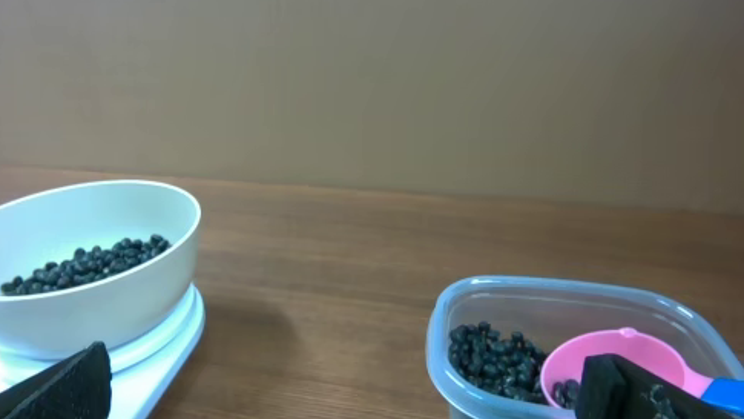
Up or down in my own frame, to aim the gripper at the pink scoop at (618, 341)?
down
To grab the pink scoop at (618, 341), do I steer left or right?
right
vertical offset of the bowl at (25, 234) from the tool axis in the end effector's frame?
down by 0.116 m
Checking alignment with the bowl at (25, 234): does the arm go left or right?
left
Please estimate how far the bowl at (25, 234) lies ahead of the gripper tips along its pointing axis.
about 0.261 m
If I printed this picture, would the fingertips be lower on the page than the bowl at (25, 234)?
yes
